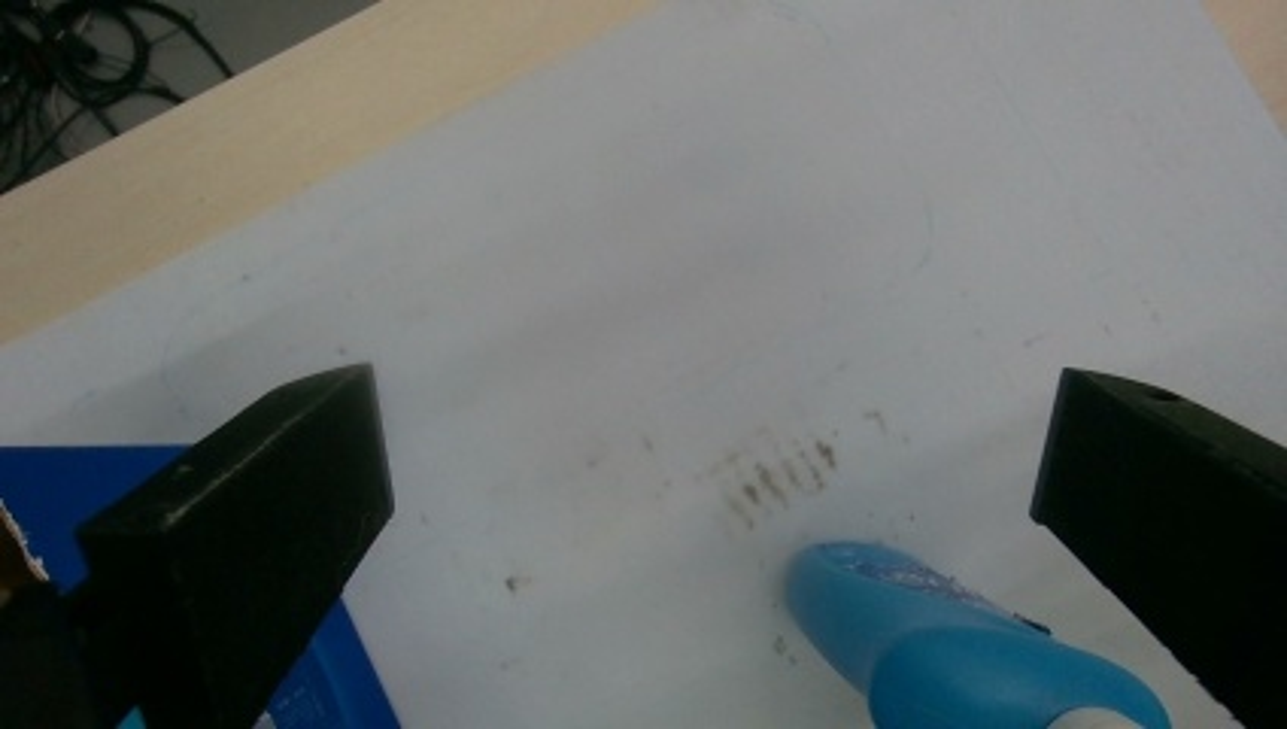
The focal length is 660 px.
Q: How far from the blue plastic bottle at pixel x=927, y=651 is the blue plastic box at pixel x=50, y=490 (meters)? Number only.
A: 0.283
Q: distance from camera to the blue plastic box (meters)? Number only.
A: 0.214
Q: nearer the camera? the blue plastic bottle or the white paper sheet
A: blue plastic bottle
